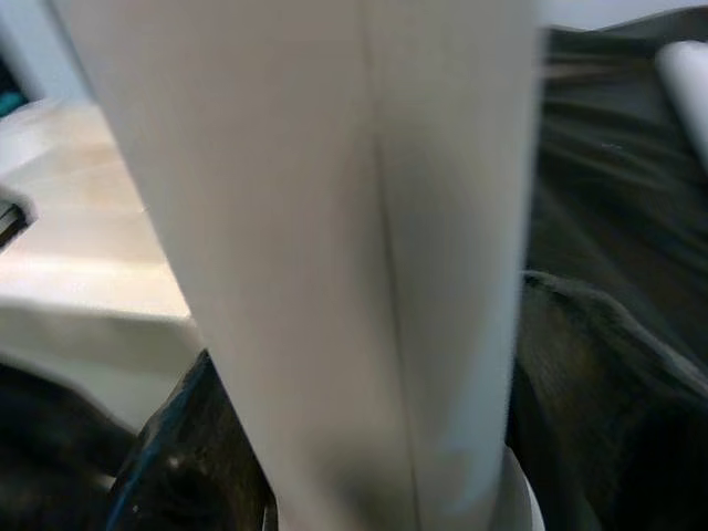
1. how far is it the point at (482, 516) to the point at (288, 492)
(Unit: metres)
0.030 m
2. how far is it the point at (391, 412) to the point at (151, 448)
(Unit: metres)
0.031 m
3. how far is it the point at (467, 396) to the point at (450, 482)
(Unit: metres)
0.014 m
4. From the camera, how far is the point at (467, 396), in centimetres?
5.8 cm
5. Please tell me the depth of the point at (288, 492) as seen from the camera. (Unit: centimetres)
6.4 cm
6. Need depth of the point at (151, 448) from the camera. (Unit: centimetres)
5.6 cm
